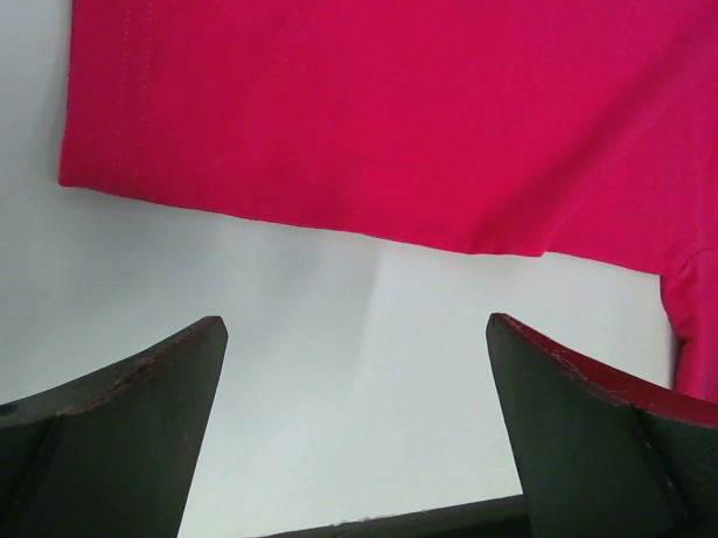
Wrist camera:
Of the surface at (597, 107) and the surface at (114, 228), the more distant from the viewpoint is the surface at (597, 107).
The surface at (154, 161) has a depth from the camera of 15.6 cm.
The distance from the camera to the surface at (263, 323) is 18.6 cm.
